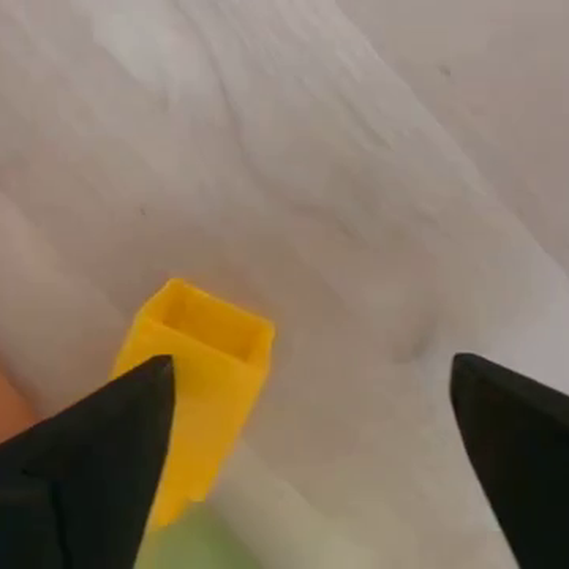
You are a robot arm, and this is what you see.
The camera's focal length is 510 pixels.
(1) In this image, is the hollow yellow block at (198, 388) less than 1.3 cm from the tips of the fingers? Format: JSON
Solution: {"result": false}
